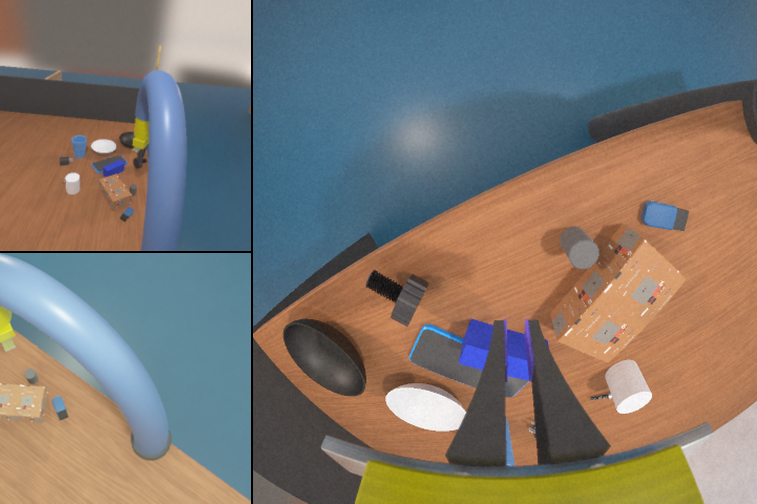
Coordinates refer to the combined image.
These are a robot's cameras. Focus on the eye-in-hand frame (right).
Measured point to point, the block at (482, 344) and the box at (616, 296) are 0.132 metres apart.
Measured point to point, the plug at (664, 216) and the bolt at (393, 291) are 0.266 metres apart.
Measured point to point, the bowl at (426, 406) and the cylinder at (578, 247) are 0.336 metres apart.
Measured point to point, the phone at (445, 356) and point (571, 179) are 0.236 metres apart.
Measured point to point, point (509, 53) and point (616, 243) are 0.771 metres apart.
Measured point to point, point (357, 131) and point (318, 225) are 0.436 metres apart.
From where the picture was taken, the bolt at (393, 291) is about 0.215 metres away.
